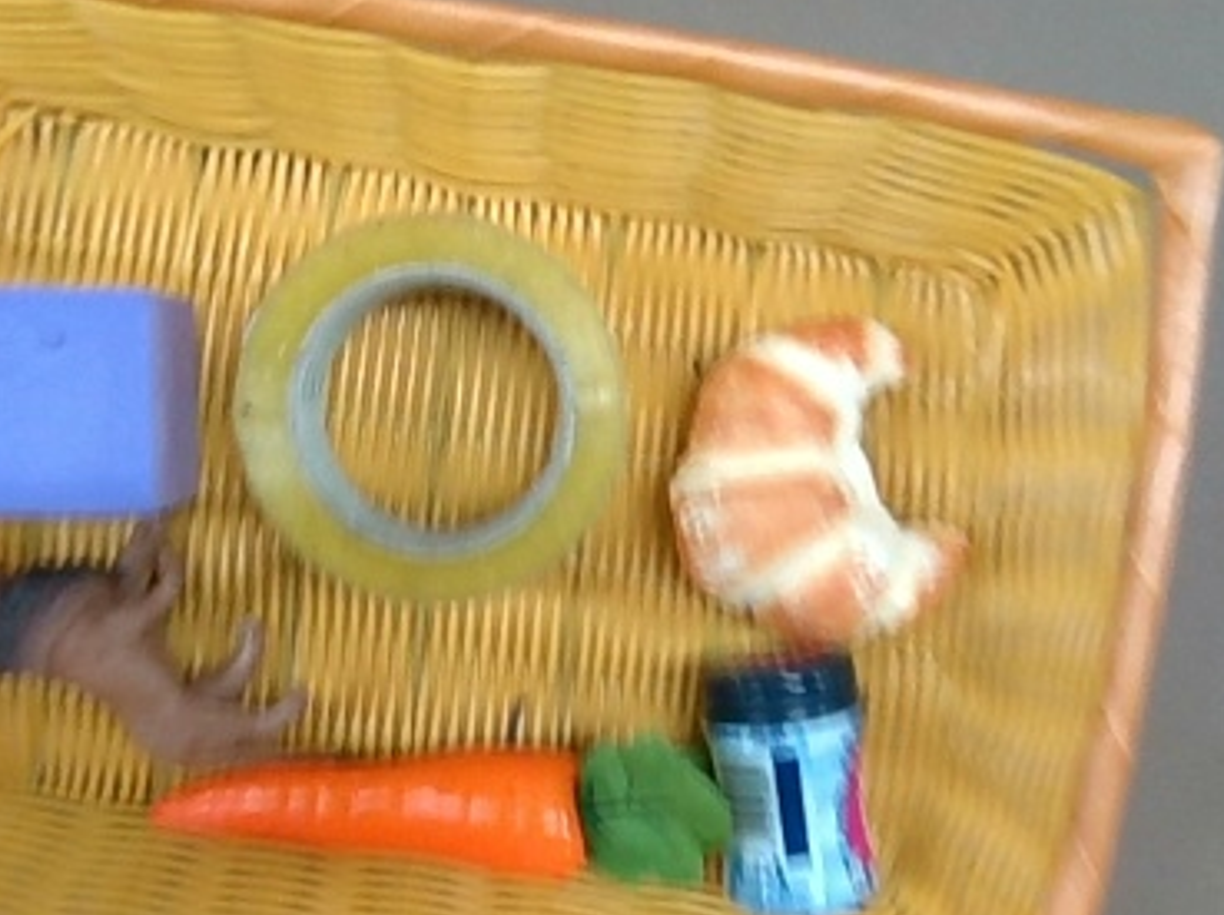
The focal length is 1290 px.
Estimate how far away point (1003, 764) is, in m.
0.413
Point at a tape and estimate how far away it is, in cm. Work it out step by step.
Position in the image: (393, 260)
Endpoints: (233, 407), (625, 407)
Size in the image = 625 − 233 = 392 px
Physical size ≈ 11.4 cm
Distance = focal length × physical size / size in the image = 1290 × 11.4 / 392 = 37.5 cm
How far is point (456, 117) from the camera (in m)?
0.370
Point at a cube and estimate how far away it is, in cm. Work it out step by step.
Position in the image: (61, 386)
Endpoints: (64, 290), (64, 515)
Size in the image = 515 − 290 = 225 px
Physical size ≈ 6.2 cm
Distance = focal length × physical size / size in the image = 1290 × 6.2 / 225 = 35.5 cm
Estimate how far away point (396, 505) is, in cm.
42.5
